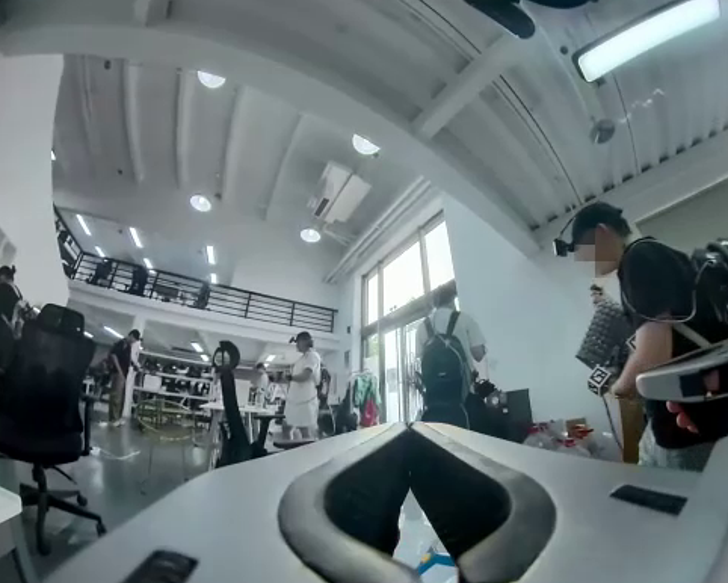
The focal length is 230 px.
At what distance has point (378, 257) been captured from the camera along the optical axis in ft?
21.09

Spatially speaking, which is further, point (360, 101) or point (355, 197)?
point (355, 197)

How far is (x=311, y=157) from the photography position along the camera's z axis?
540.3 cm

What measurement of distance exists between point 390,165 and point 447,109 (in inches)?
174.06

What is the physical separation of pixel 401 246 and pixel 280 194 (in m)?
3.80

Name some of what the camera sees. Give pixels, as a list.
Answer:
- blue squeegee (437, 561)

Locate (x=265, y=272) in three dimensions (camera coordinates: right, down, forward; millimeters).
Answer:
(-3051, -602, 6991)

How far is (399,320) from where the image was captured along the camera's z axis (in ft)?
16.48

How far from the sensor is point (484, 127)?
1438mm

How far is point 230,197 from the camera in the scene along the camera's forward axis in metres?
6.51

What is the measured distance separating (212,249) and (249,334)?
280.8cm

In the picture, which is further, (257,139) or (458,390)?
(257,139)

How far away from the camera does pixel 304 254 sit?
773.8 cm

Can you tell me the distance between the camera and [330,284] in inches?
308.60

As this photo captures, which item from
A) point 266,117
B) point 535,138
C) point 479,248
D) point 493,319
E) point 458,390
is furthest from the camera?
point 266,117

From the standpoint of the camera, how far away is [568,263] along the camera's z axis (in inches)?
78.81

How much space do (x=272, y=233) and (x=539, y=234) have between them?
7.36 meters

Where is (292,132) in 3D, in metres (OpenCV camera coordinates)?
(-1.788, -3.750, 4.898)
